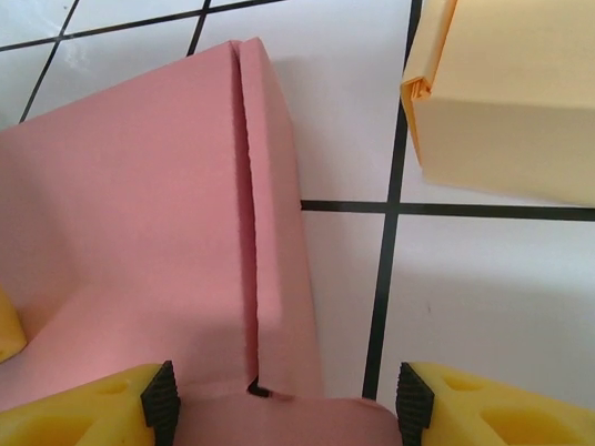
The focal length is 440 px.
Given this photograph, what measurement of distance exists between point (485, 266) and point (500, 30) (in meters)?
0.060

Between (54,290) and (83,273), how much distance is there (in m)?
0.010

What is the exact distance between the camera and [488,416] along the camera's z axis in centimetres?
7.0

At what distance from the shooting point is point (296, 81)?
0.564 ft

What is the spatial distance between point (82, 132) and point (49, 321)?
60mm

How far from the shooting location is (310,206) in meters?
0.148

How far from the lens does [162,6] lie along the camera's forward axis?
0.731 feet

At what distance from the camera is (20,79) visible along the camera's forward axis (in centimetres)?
24.4

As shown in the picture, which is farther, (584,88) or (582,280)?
(582,280)

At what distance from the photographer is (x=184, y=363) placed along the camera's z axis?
0.313ft

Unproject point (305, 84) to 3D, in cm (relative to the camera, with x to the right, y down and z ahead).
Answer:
(0.3, -5.3, 17.0)

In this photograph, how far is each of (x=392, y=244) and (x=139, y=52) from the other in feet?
0.532

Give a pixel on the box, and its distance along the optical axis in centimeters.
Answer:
(252, 234), 10.5 centimeters

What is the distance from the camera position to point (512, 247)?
0.122m

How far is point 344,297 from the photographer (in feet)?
0.434

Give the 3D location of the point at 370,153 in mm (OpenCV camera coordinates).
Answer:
(24, -23, 148)

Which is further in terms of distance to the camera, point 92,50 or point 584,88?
point 92,50

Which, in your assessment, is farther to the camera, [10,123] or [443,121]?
[10,123]
